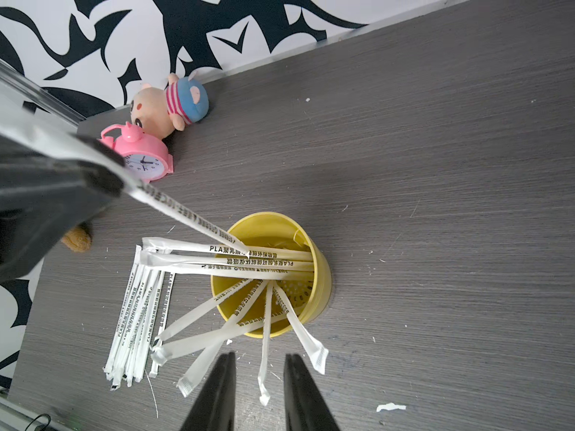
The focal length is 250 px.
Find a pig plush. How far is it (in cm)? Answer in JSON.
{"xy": [164, 110], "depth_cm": 50.1}
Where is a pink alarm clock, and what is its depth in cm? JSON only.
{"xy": [144, 151], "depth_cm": 47.2}
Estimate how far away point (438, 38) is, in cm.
39.4
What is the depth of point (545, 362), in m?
0.26
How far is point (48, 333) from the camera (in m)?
0.59
